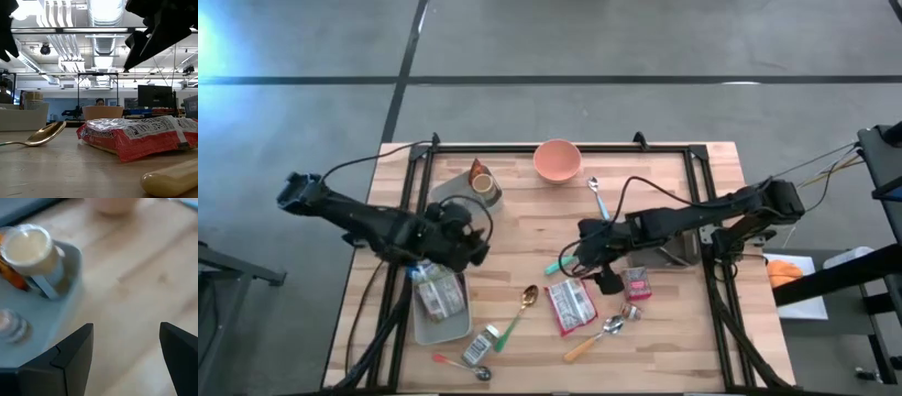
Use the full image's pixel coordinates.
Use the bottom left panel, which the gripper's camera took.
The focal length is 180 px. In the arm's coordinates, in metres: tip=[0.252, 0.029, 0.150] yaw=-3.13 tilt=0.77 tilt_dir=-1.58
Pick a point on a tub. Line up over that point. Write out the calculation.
Tub: at (30, 250)
Spot straight below the gripper: (115, 358)
Gap right in the picture ~ -0.102 m
Gap up in the picture ~ 0.107 m
Picture right, in the arm's axes = (cos(yaw), sin(yaw)) = (cos(-3.13), sin(-3.13)) = (-1.000, -0.012)
Picture up, in the arm's axes = (-sin(yaw), cos(yaw)) = (0.012, -1.000)
Move = gap right * picture right + gap up * picture up = -0.102 * (-1.000, -0.012) + 0.107 * (0.012, -1.000) = (0.103, -0.106) m
New position = tip + move = (0.252, 0.029) + (0.103, -0.106) = (0.355, -0.077) m
Length of the move = sqrt(0.103**2 + (-0.106)**2) = 0.148 m
Already lined up (within 0.02 m)? 0.148 >= 0.02, so no
